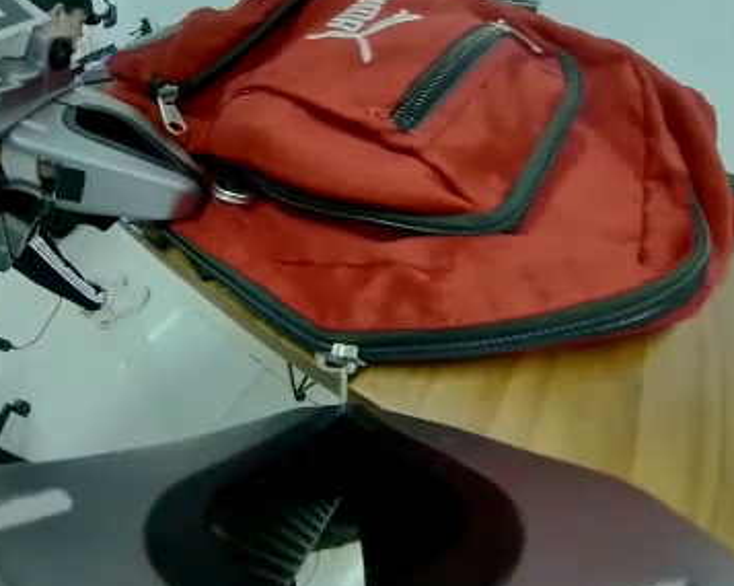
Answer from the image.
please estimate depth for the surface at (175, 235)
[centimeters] Around 15.5 centimeters.
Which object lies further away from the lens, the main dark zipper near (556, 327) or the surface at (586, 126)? The more distant is the surface at (586, 126).
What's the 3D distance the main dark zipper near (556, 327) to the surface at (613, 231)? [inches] Close to 2.9 inches.
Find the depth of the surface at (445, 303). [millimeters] The surface at (445, 303) sits about 123 millimeters away.
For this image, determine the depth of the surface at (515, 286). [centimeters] I'd estimate 12.2 centimeters.
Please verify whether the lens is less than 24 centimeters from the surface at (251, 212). Yes.
